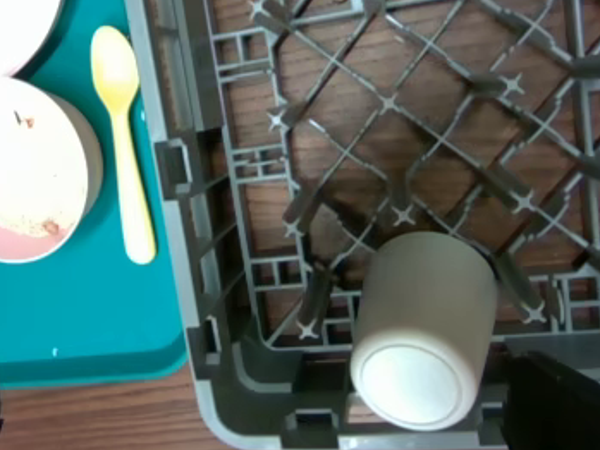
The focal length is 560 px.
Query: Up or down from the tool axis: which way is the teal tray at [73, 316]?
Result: down
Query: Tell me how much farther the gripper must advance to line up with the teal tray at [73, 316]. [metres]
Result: 0.261 m
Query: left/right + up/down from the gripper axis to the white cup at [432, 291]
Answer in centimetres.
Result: right by 8.7 cm, down by 9.1 cm
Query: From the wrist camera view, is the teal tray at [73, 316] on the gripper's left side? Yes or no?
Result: yes
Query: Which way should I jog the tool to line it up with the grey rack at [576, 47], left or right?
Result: right
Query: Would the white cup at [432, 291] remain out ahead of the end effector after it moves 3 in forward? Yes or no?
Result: yes
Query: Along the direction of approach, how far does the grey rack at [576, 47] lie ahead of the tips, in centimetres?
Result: 22.9 cm
